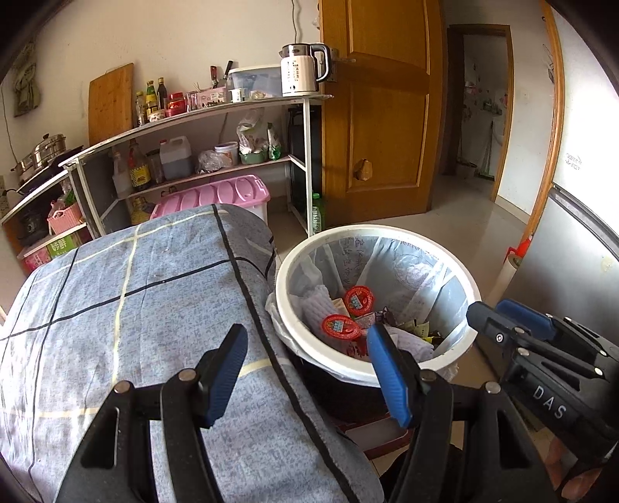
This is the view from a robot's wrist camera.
Q: Measure how far the kettle near (304,69) and the wooden door near (379,104) are from each other.
A: Roughly 49.5 cm in a straight line.
Q: Measure how far the spot at (346,288) and the white trash bin near (466,279) are from each other.
A: Roughly 20.2 cm in a straight line.
Q: Measure how far the spot at (272,219) and the pink-lidded box near (217,195) are from each other.
A: Roughly 46.2 cm in a straight line.
Q: Measure how far the spot at (341,416) and the spot at (168,256) are from each other.
A: Roughly 38.4 cm in a straight line.
Q: Measure how far the spot at (102,290) and the spot at (316,64) are from each other.
A: Roughly 98.3 cm in a straight line.
Q: Could you check which is nearer to the camera, the wooden door near (379,104) or the spot at (316,64)?
A: The spot at (316,64), by the look of it.
Q: Guess how far the kettle near (304,69) is from the lens.
A: The depth is 67.1 cm.
